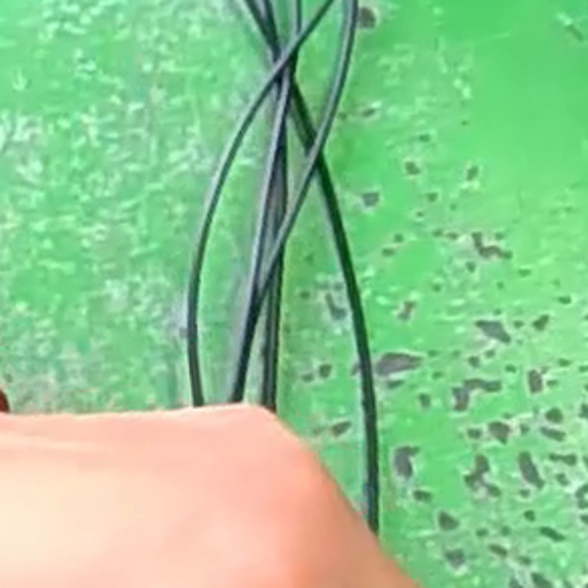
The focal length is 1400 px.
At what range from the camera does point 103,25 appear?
0.30m

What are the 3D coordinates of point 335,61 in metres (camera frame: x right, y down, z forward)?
(0.009, -0.049, 0.297)

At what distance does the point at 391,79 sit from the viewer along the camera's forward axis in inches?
11.73

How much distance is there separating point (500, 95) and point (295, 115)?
45 millimetres

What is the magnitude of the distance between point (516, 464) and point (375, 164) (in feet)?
0.23

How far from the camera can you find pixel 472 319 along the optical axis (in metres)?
0.28

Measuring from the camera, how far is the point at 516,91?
0.30 meters

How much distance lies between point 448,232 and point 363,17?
5.1 cm

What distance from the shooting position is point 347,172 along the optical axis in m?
0.29

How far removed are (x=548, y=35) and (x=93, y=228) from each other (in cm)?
10.6

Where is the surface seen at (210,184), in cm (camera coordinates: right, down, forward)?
(-1.7, -2.3, 29.1)

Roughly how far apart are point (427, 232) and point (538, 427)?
46 millimetres

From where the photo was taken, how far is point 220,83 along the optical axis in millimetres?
298

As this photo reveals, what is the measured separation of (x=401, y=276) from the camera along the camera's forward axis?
0.29 m

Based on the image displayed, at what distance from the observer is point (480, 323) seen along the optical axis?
0.930 ft

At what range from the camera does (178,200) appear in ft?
0.95

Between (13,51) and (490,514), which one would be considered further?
(13,51)

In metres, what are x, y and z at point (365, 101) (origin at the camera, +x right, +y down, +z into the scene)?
(0.015, -0.040, 0.296)
